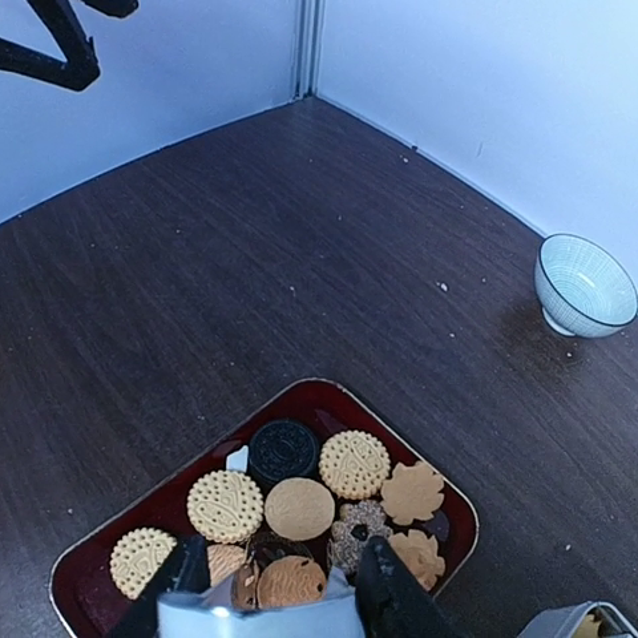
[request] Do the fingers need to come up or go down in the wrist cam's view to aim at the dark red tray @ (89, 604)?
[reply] down
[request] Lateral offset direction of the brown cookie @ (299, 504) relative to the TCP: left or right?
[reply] right
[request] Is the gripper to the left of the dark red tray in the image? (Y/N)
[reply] N
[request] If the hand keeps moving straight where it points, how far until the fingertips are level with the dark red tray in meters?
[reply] 0.070 m
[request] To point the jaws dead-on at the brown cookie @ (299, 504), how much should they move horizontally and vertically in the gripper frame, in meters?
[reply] right 0.013 m, down 0.126 m
